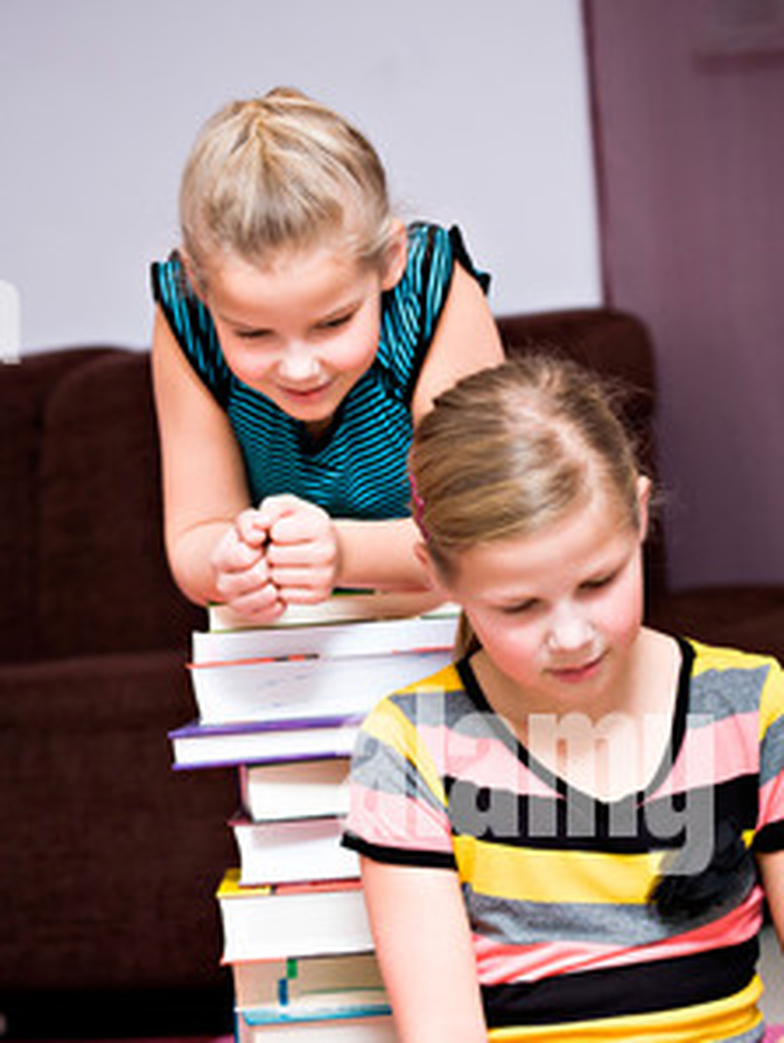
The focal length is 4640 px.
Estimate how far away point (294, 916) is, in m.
3.071
